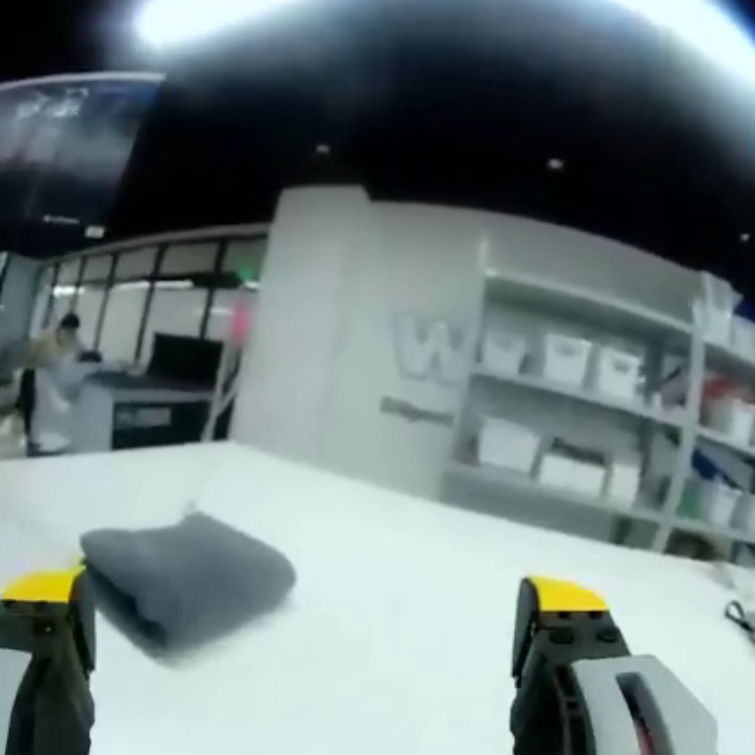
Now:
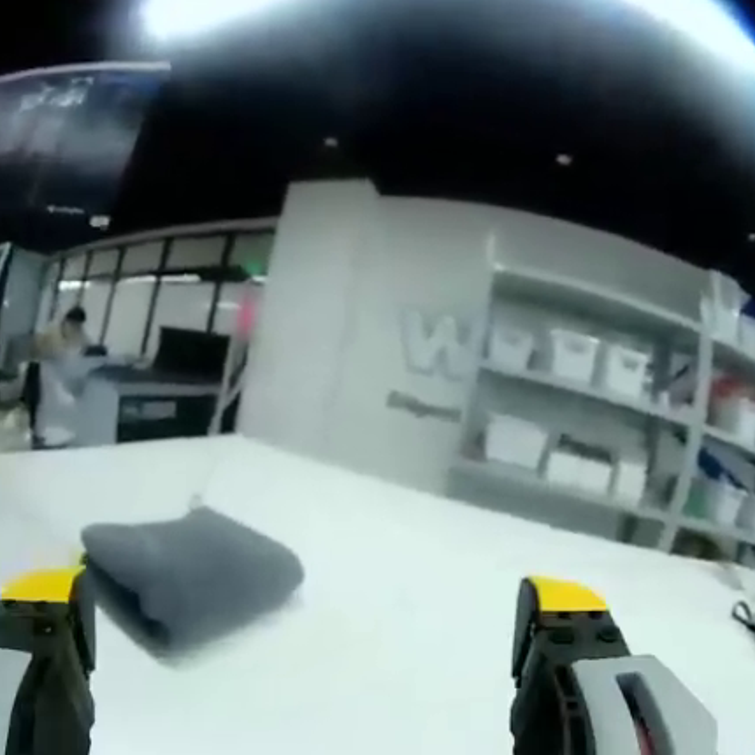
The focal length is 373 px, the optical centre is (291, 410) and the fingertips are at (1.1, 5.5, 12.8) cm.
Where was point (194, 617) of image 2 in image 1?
[191, 618]
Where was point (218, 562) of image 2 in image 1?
[212, 566]
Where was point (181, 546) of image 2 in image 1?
[177, 551]
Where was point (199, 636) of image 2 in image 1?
[196, 637]
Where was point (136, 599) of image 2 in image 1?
[133, 603]
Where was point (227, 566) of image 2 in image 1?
[221, 570]
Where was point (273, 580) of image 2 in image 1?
[265, 583]
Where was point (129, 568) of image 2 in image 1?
[126, 572]
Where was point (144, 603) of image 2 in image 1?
[142, 605]
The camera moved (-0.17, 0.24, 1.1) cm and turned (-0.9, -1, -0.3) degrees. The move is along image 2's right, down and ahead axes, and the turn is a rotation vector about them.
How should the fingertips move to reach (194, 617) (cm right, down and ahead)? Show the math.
In image 1: (191, 618)
Lens distortion: too large to triangulate
Depth ≈ 26.8 cm
Right of the camera ≈ -8.0 cm
Down from the camera ≈ 17.2 cm
From the fingertips = (right, down, depth) - fingertips = (-8.0, 17.2, 26.8) - (1.1, 5.5, 12.8) = (-9.1, 11.7, 14.0) cm
Between the fingers? no
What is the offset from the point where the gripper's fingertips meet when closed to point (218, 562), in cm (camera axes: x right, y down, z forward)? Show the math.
In image 1: (212, 566)
Lens distortion: small
With the camera's turn undone = (212, 566) rotated by (0.9, 1, 0.3) degrees = (218, 558)
Parallax in y = 558 - 562 = -4 px, too small to triangulate
Depth ≈ 33.4 cm
Right of the camera ≈ -7.1 cm
Down from the camera ≈ 14.7 cm
From the fingertips = (right, down, depth) - fingertips = (-7.1, 14.7, 33.4) - (1.1, 5.5, 12.8) = (-8.2, 9.2, 20.6) cm
Between the fingers? no
